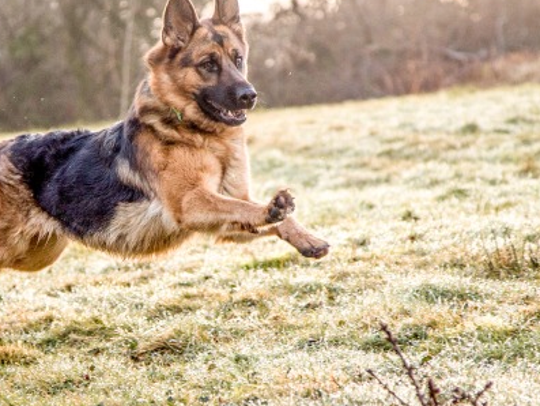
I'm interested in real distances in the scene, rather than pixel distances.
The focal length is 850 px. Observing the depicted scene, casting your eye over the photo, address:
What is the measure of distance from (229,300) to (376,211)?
12.1 ft

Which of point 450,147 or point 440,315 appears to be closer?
point 440,315

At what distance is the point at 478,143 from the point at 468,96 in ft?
25.6

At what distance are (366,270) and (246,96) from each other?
207 cm

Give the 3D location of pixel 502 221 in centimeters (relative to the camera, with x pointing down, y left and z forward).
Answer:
(19, -224, 845)

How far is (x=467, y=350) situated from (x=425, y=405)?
5.88 ft

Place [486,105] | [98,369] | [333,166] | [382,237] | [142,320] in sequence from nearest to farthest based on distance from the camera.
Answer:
1. [98,369]
2. [142,320]
3. [382,237]
4. [333,166]
5. [486,105]

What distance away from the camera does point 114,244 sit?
256 inches

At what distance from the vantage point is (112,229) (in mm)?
6444

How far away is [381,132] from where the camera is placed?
16334 millimetres

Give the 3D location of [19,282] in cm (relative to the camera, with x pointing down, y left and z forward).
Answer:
(80, 254, 842)

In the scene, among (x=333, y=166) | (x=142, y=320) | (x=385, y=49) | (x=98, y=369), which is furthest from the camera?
(x=385, y=49)

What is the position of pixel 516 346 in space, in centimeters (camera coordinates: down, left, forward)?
(86, -146, 515)

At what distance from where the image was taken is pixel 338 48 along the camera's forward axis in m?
33.2

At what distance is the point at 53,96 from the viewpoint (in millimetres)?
36888

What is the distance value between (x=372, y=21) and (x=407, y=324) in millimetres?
28687

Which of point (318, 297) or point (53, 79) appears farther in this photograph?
point (53, 79)

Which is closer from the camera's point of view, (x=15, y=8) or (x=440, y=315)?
(x=440, y=315)

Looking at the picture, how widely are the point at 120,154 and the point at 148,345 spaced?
1.52 metres

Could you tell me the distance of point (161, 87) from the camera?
6.39 m

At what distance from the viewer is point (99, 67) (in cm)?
3737

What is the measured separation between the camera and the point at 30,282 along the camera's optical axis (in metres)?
8.37

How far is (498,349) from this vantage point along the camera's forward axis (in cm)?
513
